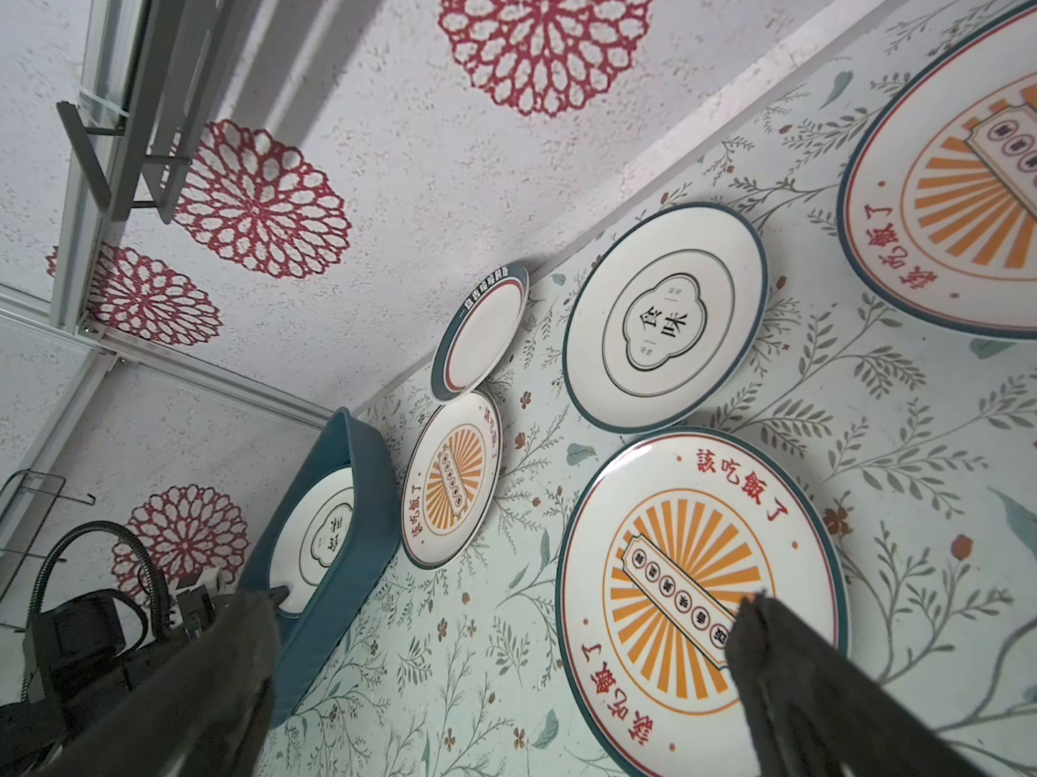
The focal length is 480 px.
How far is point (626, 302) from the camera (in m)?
0.415
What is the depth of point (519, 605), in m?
0.385
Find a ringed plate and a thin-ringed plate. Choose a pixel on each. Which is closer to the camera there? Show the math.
Ringed plate: pixel (1023, 212), depth ≈ 22.9 cm
Thin-ringed plate: pixel (693, 529), depth ≈ 29.4 cm
Compare the depths: 22.9 < 29.4
Answer: ringed plate
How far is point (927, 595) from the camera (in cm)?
20.7
